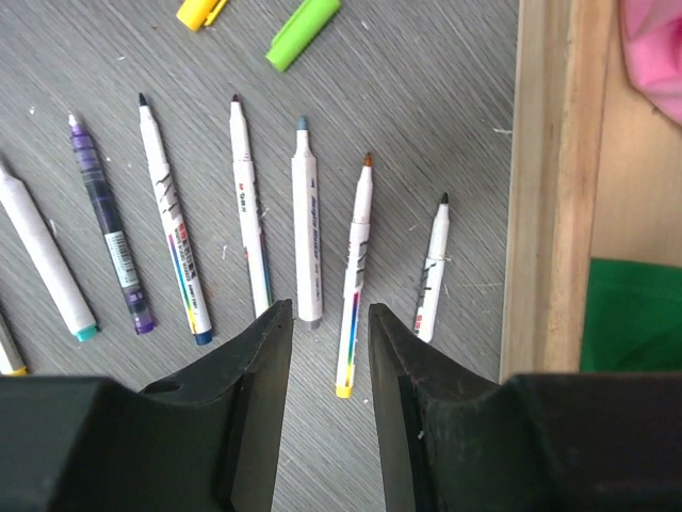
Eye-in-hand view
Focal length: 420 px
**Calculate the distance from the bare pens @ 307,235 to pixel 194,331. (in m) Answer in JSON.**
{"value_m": 0.082}

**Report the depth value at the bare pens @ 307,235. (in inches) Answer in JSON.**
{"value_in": 8.6}

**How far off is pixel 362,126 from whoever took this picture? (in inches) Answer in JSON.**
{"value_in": 8.5}

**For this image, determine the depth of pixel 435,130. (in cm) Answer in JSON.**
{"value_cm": 21.5}

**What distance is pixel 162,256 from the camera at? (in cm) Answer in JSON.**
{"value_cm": 23.1}

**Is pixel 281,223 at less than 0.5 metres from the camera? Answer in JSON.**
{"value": true}

